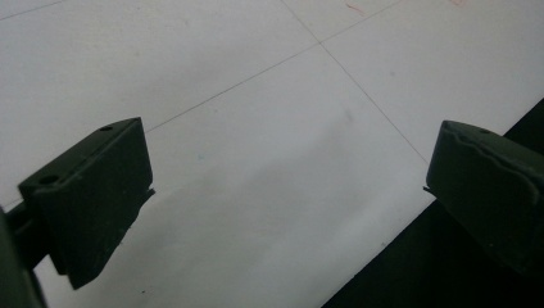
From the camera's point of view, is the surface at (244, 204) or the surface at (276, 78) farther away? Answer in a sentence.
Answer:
Of the surface at (276, 78) and the surface at (244, 204), the more distant from the viewpoint is the surface at (276, 78).
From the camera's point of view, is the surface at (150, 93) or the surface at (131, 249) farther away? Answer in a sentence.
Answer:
Of the surface at (131, 249) and the surface at (150, 93), the more distant from the viewpoint is the surface at (150, 93).
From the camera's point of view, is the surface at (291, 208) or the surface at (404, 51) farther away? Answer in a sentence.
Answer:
Of the surface at (404, 51) and the surface at (291, 208), the more distant from the viewpoint is the surface at (404, 51).
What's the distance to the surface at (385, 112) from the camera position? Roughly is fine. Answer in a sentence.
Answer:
From the lens, the surface at (385, 112) is about 0.16 metres away.
